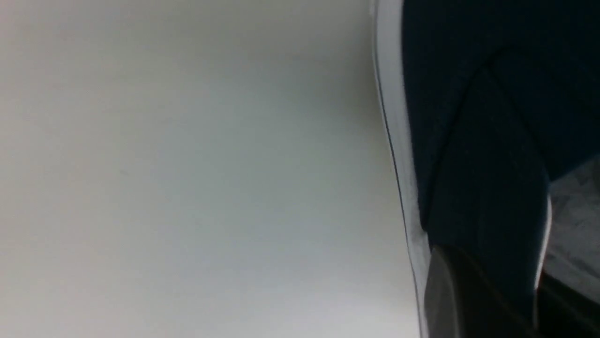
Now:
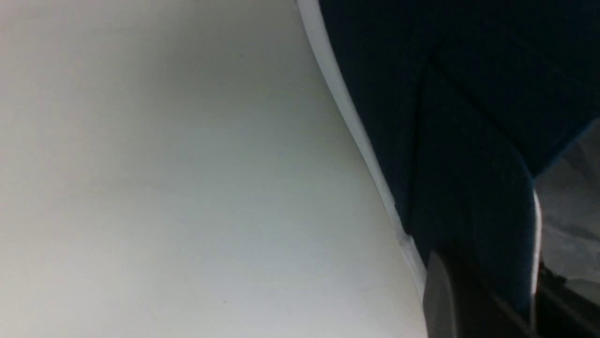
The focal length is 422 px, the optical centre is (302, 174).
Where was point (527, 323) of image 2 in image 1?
on the gripper
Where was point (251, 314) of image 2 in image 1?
hidden
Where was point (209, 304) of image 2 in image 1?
hidden
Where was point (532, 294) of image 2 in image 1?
on the gripper
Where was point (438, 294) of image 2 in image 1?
on the gripper
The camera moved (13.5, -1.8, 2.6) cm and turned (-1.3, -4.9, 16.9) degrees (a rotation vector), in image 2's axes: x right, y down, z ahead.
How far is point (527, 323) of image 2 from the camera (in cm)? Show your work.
In image 1: it moves with the camera, so can't triangulate
Depth by eye ≈ 8.7 cm
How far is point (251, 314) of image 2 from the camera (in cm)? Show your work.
In image 1: hidden, so can't triangulate
Depth by eye ≈ 17.5 cm
